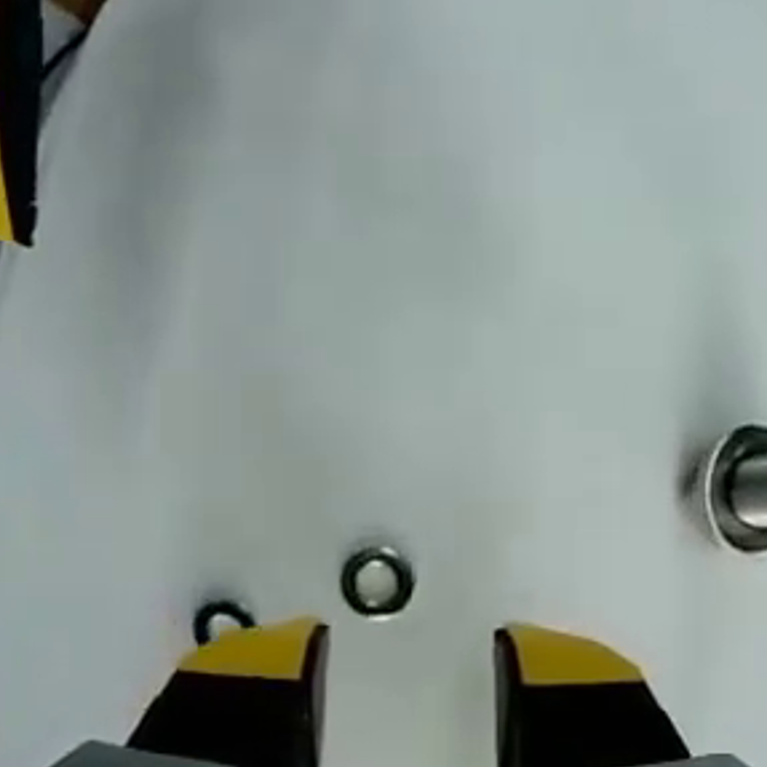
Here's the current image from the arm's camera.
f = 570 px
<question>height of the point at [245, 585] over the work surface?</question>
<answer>0 mm</answer>
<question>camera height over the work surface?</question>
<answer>150 mm</answer>
